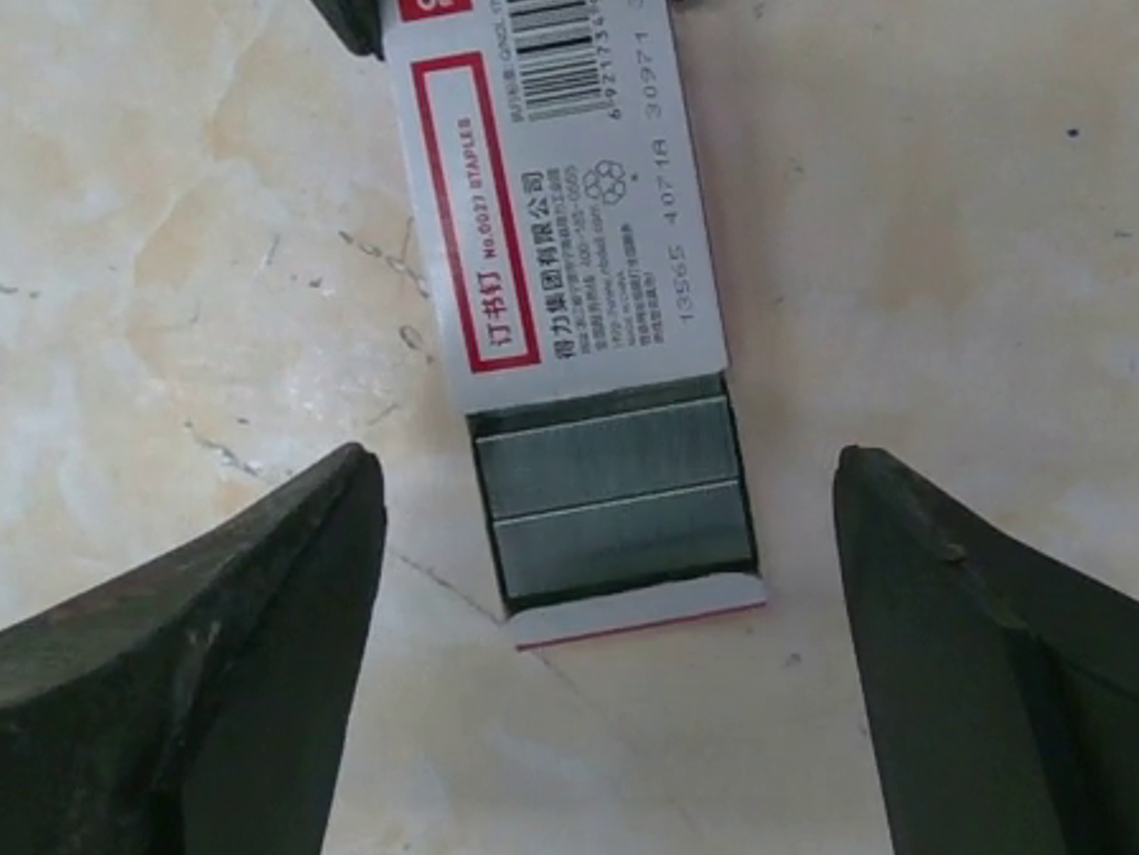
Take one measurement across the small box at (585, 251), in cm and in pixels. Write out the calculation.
True size ≈ 4.0 cm
Endpoints: (431, 280), (706, 229)
Apparent size = √((706 - 431)² + (280 - 229)²) = 280 px
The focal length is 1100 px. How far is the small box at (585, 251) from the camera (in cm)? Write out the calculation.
Depth = focal length × true size / apparent size = 1100 × 4.0 / 280 = 15.7 cm
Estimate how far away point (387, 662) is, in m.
0.175
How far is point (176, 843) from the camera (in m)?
0.082
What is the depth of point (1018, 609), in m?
0.089
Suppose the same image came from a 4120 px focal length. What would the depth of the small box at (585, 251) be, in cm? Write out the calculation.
Depth = focal length × true size / apparent size = 4120 × 4.0 / 280 = 58.9 cm
